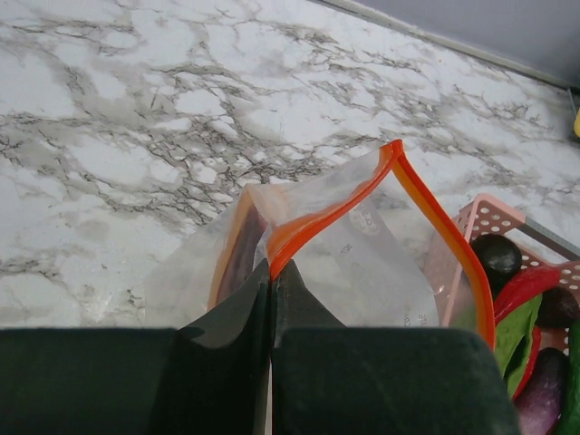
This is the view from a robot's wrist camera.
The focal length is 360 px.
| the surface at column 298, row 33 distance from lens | 51.6 cm |
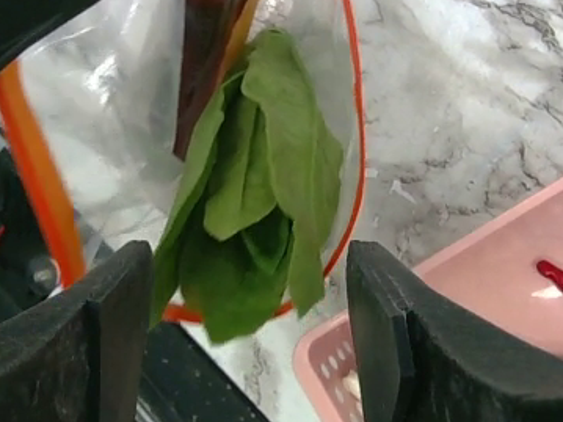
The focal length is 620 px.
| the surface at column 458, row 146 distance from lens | 38.1 cm |
